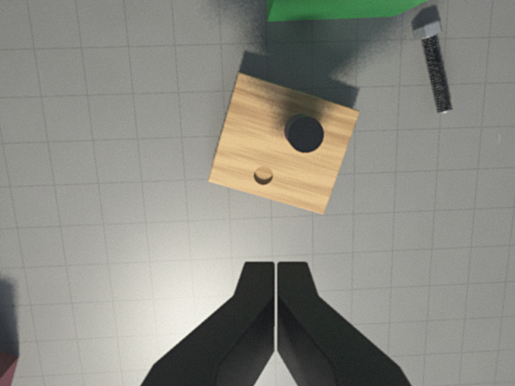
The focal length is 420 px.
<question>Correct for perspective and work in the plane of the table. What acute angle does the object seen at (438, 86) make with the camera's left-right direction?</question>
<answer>Approximately 72°.</answer>
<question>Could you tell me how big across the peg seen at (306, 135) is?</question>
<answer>Approximately 16 mm.</answer>
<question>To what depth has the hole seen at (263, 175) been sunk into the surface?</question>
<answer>Approximately 4 mm.</answer>
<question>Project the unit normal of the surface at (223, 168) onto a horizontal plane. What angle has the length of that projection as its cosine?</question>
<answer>Approximately 90°.</answer>
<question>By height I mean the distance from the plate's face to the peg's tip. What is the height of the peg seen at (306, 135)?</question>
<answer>Approximately 19 mm.</answer>
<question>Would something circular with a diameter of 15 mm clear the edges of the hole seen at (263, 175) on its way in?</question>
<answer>No.</answer>
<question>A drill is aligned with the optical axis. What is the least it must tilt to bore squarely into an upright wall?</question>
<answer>Approximately 76°.</answer>
